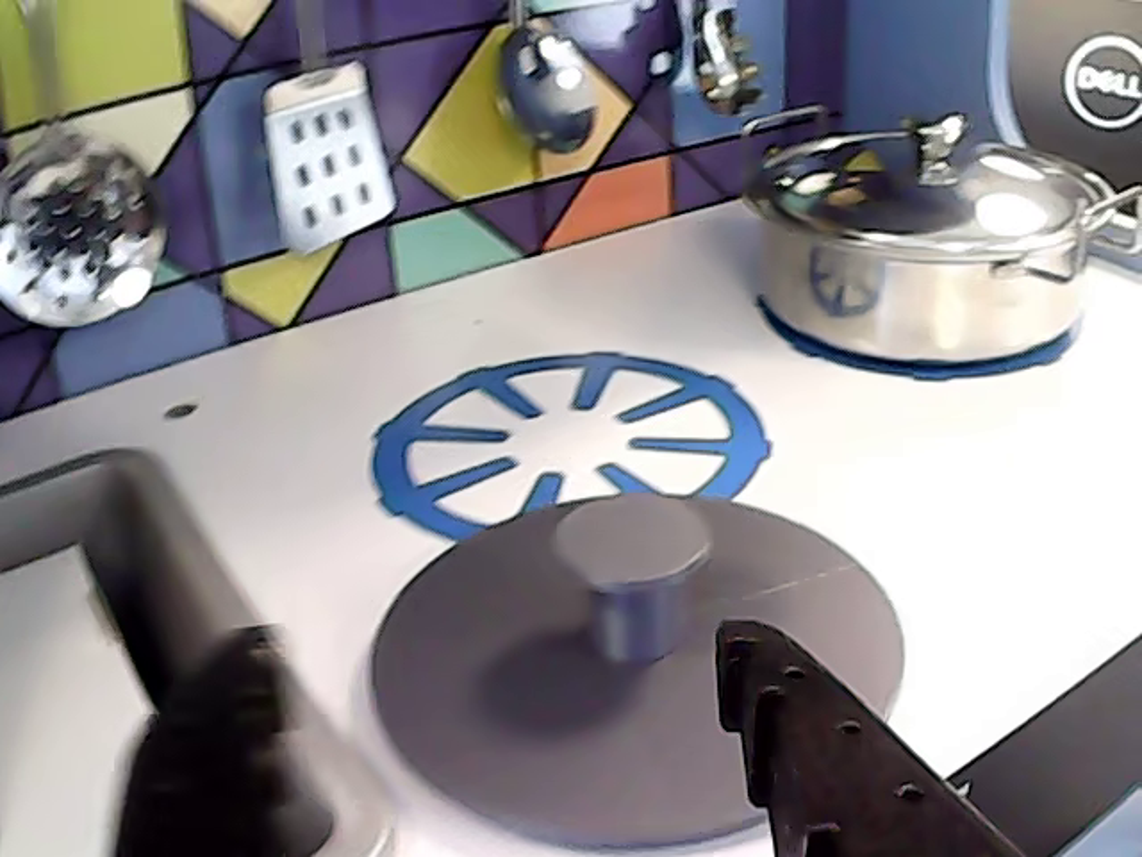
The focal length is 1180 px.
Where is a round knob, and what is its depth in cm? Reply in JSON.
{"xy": [636, 545], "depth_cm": 20.0}
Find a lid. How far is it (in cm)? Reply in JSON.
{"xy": [1001, 204], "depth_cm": 31.5}
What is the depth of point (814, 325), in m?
0.325
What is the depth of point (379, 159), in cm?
35.3
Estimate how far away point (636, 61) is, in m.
0.405
